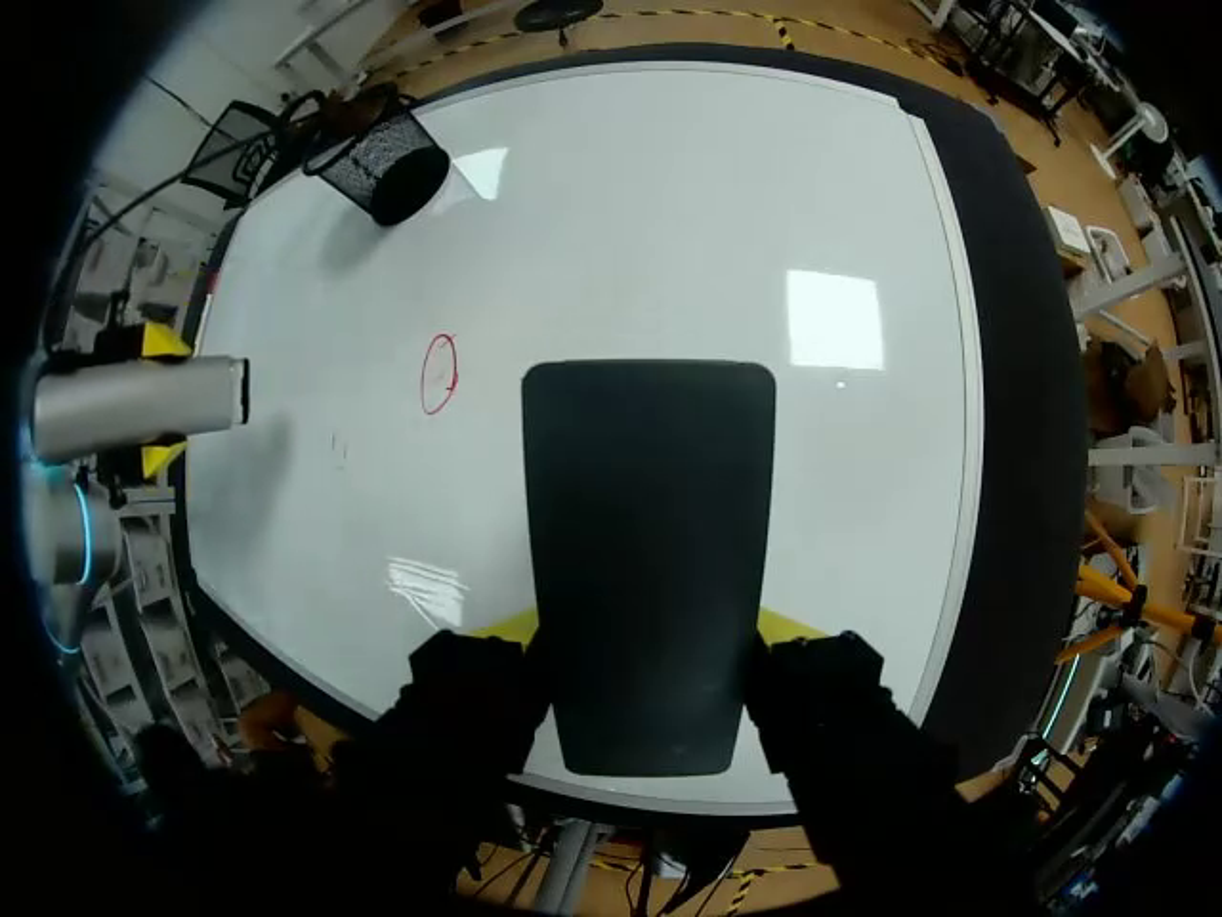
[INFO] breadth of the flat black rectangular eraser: 0.049 m
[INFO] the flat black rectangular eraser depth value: 0.079 m
